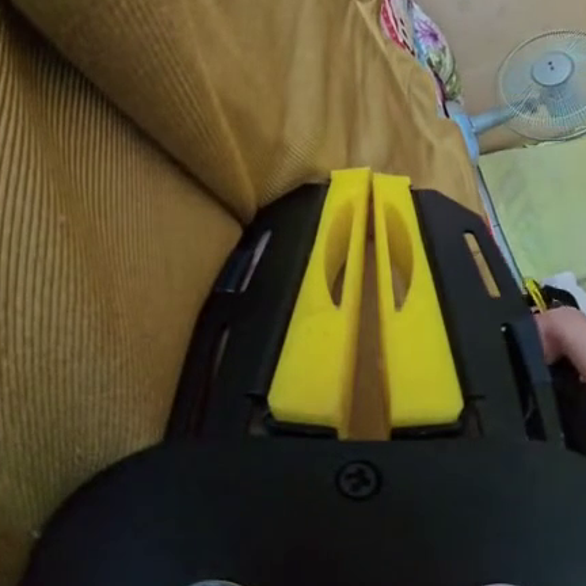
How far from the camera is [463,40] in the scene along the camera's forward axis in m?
1.129

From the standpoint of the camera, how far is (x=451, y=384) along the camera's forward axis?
69 mm

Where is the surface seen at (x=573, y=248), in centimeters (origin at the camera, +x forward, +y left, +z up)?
(160.1, -141.9, 15.0)

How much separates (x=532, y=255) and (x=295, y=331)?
80.51 inches

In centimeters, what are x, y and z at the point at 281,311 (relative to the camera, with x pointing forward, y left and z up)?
(8.4, 0.3, -0.4)

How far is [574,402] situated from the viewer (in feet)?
1.706

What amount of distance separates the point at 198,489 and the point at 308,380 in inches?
1.13

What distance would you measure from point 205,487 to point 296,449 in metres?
0.016

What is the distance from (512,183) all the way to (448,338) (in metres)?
2.159

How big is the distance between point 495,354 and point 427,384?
15 millimetres

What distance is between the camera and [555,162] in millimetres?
1684

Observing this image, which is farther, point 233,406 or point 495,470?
point 233,406

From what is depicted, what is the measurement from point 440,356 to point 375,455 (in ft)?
0.086

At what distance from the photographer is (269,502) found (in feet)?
0.182

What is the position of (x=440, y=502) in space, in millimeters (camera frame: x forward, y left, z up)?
(51, -19, -32)

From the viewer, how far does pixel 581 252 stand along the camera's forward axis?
62.12 inches

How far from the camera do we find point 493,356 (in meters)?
0.070

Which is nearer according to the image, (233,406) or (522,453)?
(522,453)

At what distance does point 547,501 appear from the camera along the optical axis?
0.046m

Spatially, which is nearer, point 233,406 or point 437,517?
point 437,517

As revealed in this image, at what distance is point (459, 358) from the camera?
0.072 m
